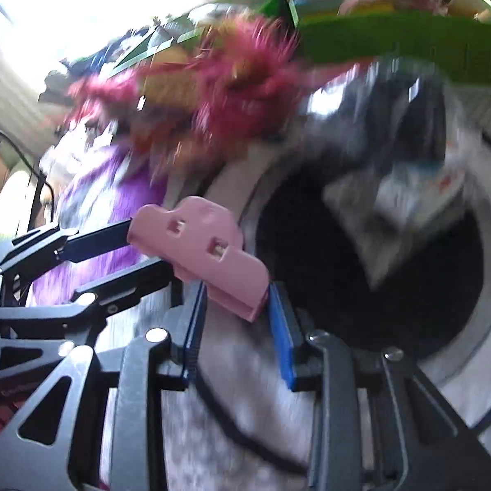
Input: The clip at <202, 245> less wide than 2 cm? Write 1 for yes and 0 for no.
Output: 0
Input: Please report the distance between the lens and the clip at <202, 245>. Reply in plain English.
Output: The clip at <202, 245> sits 13.0 cm from the camera.
